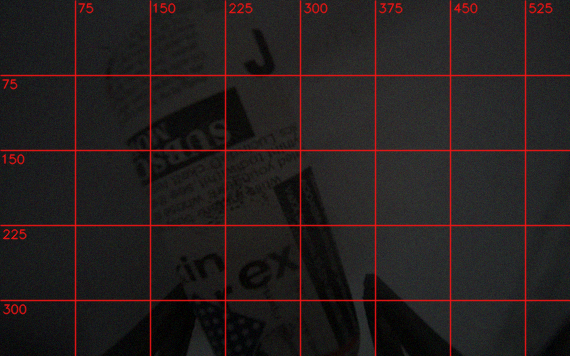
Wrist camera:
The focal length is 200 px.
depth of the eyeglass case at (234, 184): 60 mm
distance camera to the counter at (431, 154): 128 mm
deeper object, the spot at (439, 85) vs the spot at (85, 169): the spot at (439, 85)
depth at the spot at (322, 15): 106 mm
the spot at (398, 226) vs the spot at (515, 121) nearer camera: the spot at (398, 226)
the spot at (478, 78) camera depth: 135 mm
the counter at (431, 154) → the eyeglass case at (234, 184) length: 130 mm
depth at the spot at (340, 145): 112 mm
